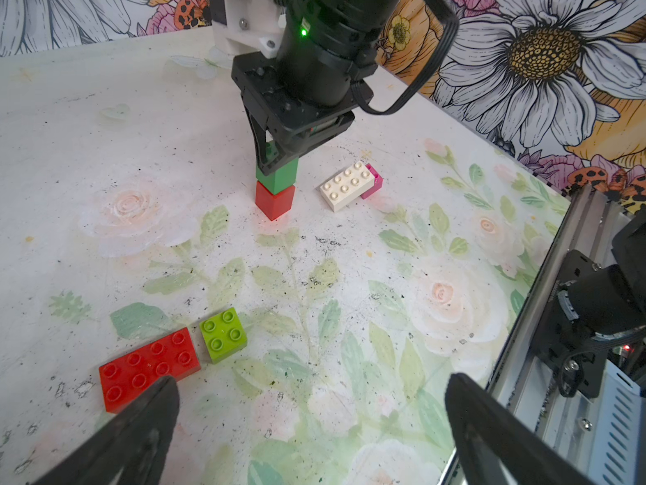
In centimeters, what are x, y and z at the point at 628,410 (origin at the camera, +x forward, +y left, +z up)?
(30.0, -31.7, -16.3)

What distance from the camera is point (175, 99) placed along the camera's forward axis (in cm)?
39.9

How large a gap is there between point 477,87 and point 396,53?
0.646 ft

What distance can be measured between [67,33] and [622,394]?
0.868 meters

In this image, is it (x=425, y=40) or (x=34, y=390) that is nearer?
(x=34, y=390)

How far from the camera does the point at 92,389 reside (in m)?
0.208

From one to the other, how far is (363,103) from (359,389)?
0.229 metres

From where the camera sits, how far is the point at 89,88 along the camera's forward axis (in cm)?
37.3

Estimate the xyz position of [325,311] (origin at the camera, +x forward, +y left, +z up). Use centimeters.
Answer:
(28.2, -0.2, -6.5)

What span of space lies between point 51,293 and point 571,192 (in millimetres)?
804

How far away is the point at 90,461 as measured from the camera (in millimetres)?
60

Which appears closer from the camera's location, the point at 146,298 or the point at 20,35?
the point at 146,298

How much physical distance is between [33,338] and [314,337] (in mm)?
227

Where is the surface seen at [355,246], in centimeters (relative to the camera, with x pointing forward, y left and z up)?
(33.2, -3.8, -0.4)

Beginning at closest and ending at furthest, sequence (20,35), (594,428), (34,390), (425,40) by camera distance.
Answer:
1. (34,390)
2. (594,428)
3. (20,35)
4. (425,40)

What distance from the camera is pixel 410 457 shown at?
0.765 feet

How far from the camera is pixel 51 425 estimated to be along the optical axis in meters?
0.192

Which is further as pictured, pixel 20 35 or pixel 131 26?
pixel 131 26

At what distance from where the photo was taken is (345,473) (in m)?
0.218

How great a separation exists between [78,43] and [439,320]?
66.7 centimetres

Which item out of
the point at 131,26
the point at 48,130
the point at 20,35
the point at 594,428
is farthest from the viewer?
the point at 131,26

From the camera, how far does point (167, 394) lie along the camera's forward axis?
8.9 centimetres

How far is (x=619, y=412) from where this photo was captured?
297 millimetres
